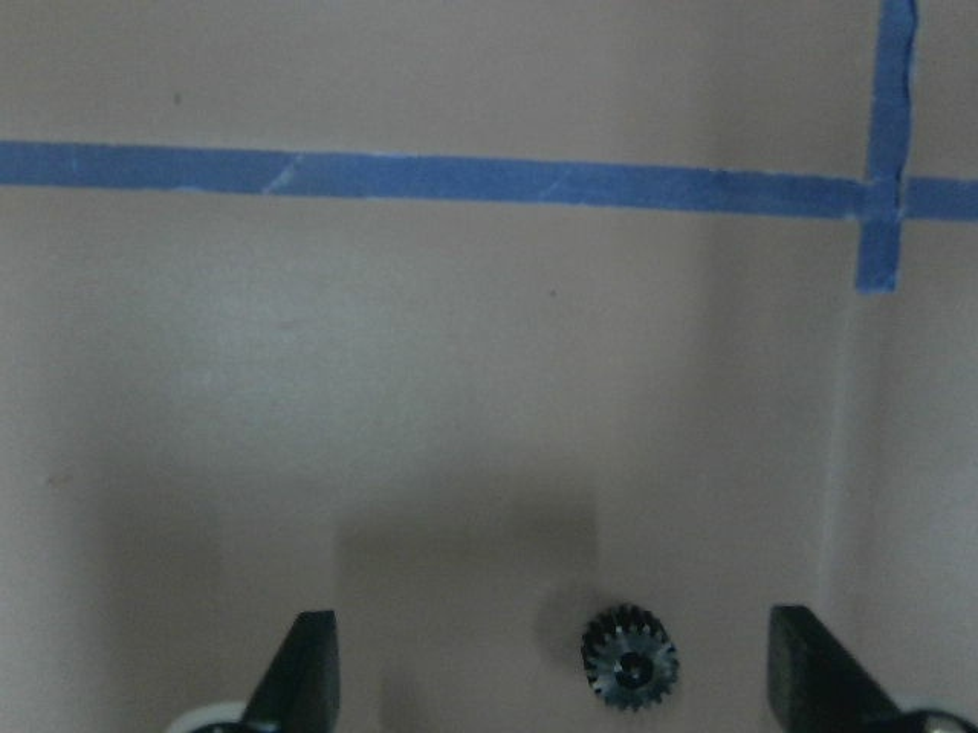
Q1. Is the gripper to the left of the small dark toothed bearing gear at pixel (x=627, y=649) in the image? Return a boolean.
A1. true

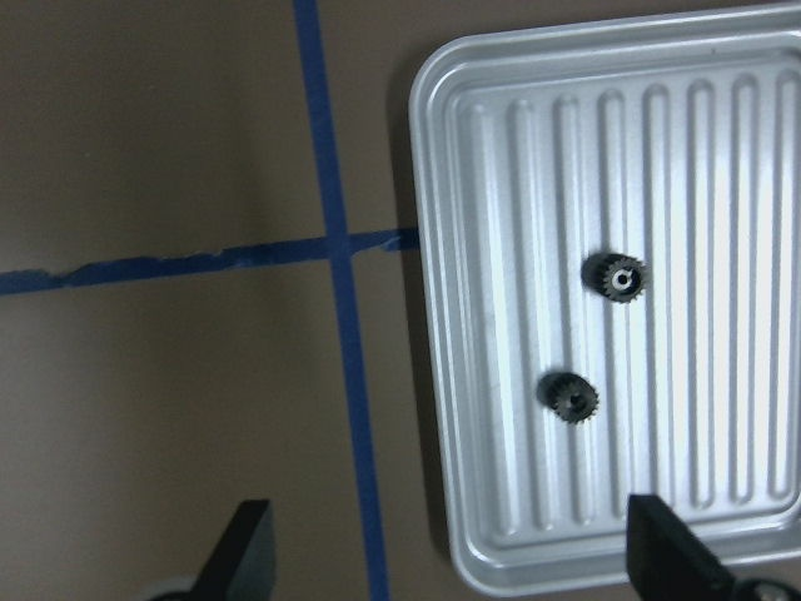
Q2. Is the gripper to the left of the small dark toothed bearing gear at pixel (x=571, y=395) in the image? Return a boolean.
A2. true

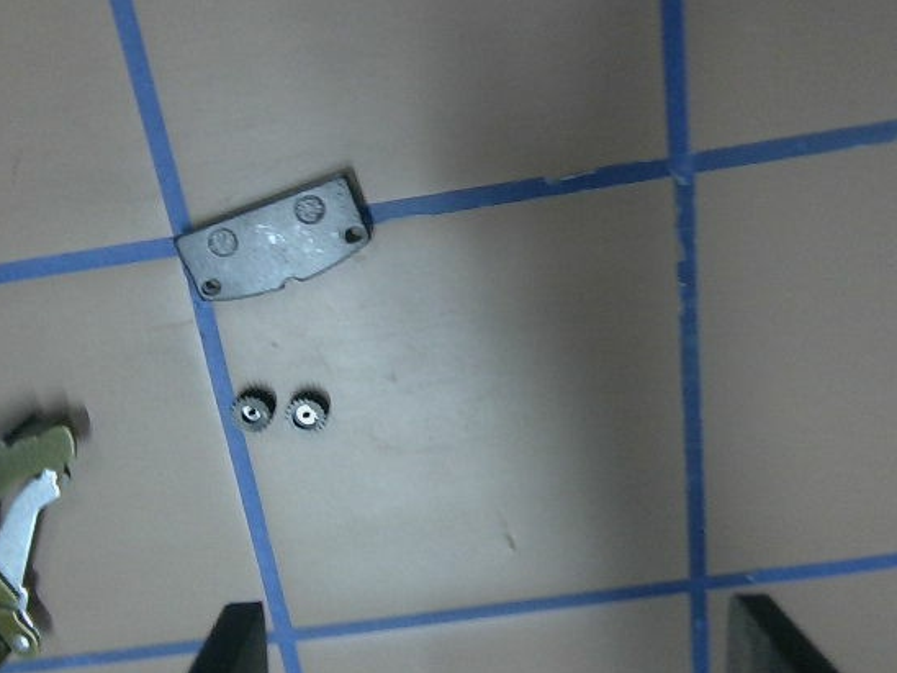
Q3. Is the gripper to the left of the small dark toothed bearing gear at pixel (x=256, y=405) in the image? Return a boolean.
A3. false

